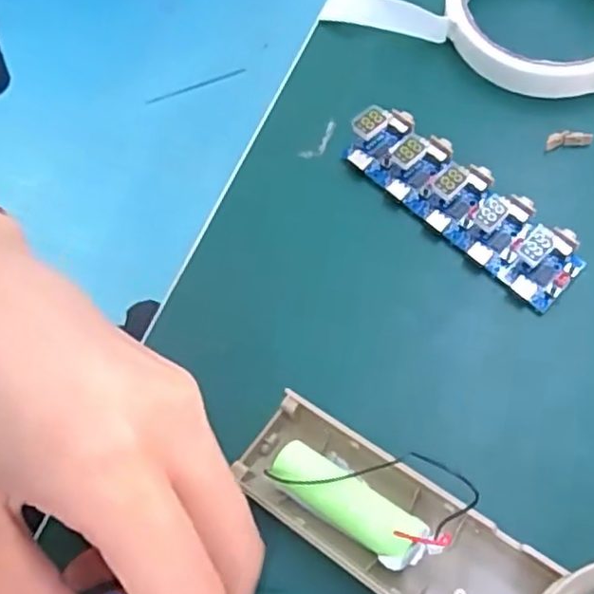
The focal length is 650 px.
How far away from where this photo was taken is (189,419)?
0.596 ft

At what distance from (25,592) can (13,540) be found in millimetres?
14

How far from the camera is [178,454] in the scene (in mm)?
175

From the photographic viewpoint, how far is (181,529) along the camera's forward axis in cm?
16.4

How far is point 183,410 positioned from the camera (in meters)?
0.182

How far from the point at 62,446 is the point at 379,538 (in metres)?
0.089

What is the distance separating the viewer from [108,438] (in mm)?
161

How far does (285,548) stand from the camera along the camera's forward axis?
21.7 cm

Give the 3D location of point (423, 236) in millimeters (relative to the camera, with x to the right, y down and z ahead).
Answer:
(53, -25, 261)

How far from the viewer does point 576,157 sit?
15.15 inches

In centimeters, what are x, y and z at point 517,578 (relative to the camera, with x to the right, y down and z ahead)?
(6.4, 8.1, 18.2)

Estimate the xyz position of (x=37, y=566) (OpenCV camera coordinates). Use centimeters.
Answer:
(-6.3, 6.8, 18.4)

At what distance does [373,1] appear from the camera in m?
0.297

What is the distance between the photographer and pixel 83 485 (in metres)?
0.158
